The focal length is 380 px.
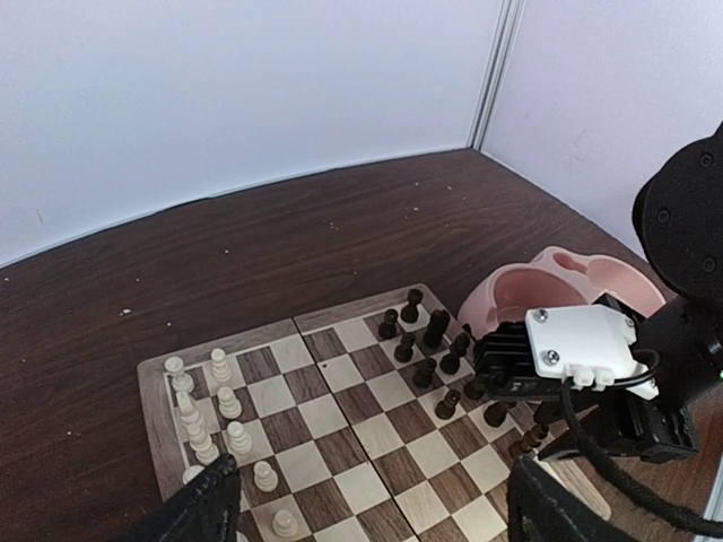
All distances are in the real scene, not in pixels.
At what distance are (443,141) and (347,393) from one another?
0.676 meters

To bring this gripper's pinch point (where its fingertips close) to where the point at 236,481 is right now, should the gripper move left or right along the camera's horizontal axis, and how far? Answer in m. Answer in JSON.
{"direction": "left", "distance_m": 0.038}

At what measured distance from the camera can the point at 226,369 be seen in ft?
0.891

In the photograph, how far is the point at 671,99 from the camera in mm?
475

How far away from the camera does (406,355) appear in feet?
1.018

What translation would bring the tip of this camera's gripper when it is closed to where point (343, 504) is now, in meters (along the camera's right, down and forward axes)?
(-0.019, 0.091, 0.124)

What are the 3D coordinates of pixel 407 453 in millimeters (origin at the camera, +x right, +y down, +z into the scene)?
(26, 122, 251)

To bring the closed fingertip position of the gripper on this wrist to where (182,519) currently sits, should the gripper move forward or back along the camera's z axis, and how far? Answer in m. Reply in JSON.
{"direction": "back", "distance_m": 0.033}

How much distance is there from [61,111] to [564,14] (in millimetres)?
872

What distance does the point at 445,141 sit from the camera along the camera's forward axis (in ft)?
2.633

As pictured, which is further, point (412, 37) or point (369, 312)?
point (412, 37)

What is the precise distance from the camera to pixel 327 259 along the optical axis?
1.449ft

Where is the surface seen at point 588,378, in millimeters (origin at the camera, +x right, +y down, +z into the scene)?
(99, 44, 150)

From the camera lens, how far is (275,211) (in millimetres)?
505

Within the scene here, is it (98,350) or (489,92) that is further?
(489,92)

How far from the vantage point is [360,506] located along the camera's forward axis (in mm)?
217

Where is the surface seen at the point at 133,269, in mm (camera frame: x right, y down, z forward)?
(-275, -14, 383)

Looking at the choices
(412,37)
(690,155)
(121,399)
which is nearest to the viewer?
(690,155)

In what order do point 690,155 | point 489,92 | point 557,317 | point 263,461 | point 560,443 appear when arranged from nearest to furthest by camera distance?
point 690,155, point 557,317, point 560,443, point 263,461, point 489,92

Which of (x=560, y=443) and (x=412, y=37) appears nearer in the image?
(x=560, y=443)

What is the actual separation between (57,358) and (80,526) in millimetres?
170

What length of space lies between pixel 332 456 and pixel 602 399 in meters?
0.176

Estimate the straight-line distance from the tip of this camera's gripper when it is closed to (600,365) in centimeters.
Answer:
12.3

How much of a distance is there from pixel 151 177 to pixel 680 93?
0.871 metres

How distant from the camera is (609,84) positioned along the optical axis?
563 millimetres

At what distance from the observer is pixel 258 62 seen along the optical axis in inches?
18.11

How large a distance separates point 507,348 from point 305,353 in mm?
185
